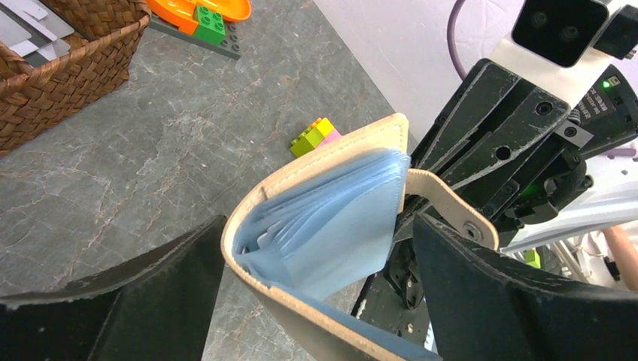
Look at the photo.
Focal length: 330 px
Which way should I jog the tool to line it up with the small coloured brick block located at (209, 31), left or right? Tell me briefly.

Hmm, left.

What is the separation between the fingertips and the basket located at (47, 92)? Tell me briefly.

About 185mm straight-line.

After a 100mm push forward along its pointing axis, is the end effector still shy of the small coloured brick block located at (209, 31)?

yes

